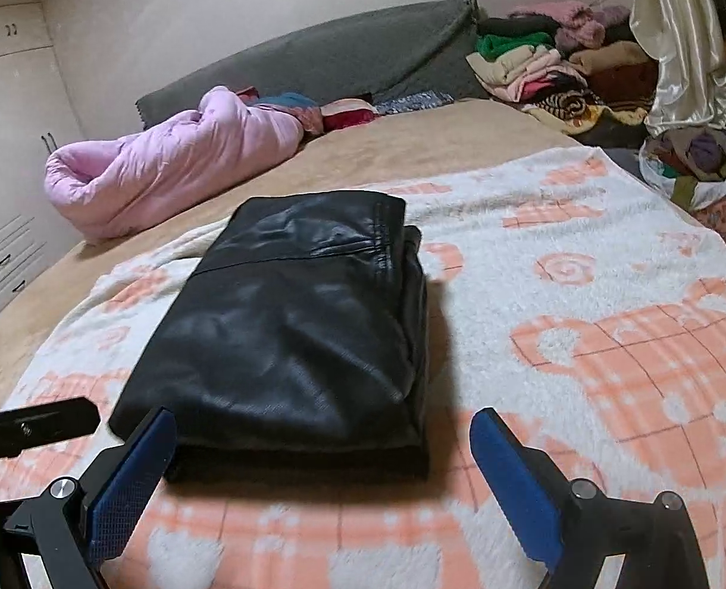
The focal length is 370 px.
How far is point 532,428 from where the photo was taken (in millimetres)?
199

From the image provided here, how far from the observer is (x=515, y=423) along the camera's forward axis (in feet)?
0.678

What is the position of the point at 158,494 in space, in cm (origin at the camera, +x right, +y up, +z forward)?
(-14.8, -14.8, 20.9)

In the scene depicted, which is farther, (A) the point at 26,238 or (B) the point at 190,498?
(A) the point at 26,238

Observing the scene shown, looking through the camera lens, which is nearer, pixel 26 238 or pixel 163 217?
pixel 163 217

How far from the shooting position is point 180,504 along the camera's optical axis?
0.200 metres

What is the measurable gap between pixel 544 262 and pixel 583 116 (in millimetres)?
1281

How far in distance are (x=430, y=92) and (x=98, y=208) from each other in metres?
1.617

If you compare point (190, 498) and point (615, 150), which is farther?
point (615, 150)

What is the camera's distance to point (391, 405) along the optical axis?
0.166 m

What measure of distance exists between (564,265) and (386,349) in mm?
248

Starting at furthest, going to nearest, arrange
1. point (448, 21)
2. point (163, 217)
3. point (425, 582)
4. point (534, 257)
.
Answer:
point (448, 21)
point (163, 217)
point (534, 257)
point (425, 582)

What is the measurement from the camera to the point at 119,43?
5.594 ft

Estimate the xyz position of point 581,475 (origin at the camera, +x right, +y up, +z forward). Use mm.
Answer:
(127, -99, 161)

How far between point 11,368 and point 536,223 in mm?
916

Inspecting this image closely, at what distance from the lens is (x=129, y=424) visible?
18.9 cm

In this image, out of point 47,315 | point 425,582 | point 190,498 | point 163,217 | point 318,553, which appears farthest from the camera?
point 163,217

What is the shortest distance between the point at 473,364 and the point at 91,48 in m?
3.170

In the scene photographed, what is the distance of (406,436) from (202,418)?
113 millimetres

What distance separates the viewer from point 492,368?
0.252m

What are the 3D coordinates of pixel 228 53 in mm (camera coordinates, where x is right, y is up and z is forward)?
(-787, 1524, 1809)

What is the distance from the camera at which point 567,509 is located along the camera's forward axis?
60mm

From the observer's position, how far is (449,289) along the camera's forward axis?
34.7 cm
